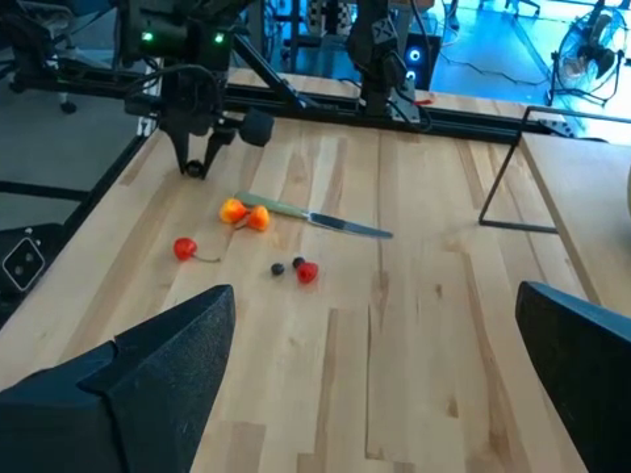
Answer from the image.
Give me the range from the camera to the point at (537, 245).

0.565 meters from the camera.

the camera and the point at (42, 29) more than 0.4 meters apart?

yes

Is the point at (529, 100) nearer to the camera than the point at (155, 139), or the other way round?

That's the point at (155, 139).

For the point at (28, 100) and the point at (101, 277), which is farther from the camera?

It's the point at (28, 100).

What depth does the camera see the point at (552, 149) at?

Around 0.465 meters.

